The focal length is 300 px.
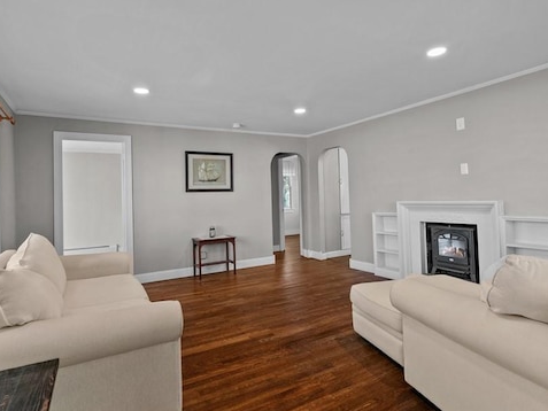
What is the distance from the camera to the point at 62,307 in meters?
1.76

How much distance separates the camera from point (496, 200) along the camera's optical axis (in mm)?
3246

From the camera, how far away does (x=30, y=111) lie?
149 inches

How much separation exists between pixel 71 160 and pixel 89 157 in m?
0.29

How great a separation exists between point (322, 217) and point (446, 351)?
4.39 metres

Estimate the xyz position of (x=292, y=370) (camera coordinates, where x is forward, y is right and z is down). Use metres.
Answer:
(2.19, 0.13, 1.16)

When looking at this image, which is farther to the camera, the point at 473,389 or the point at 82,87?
the point at 82,87

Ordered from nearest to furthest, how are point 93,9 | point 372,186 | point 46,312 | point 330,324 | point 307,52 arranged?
1. point 46,312
2. point 93,9
3. point 307,52
4. point 330,324
5. point 372,186

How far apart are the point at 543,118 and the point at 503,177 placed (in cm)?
63

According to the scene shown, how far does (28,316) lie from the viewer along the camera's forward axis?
134 centimetres

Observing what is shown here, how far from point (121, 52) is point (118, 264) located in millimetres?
1981

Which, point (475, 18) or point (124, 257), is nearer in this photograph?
point (475, 18)

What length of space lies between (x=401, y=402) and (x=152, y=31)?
2.86m

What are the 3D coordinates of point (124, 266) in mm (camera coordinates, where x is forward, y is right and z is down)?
(3103, -1527, 623)

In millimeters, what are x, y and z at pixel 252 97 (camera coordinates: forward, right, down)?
(3497, -256, -1268)

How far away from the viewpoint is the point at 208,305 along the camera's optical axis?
11.6 ft

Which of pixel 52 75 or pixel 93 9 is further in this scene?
pixel 52 75

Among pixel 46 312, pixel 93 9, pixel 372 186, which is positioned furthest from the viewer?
pixel 372 186

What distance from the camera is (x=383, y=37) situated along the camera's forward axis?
2219 millimetres

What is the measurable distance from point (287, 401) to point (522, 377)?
1.20 m

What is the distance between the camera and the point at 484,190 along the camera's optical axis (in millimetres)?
3368

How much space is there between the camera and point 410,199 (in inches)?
164

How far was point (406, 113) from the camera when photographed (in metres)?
4.14
